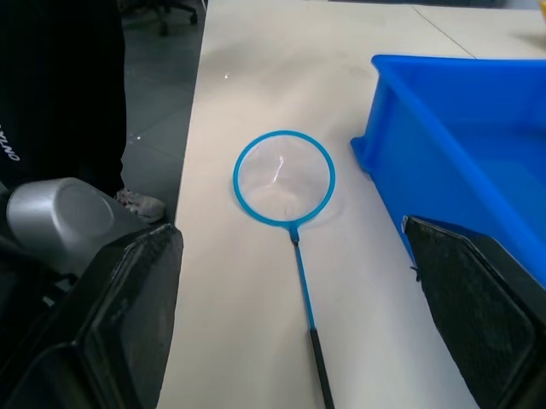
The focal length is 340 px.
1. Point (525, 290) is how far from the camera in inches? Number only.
2.3
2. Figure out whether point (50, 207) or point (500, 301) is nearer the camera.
point (500, 301)
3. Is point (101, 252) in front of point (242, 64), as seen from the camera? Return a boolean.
true
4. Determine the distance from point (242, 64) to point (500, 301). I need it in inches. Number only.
16.6
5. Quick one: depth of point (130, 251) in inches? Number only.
2.8
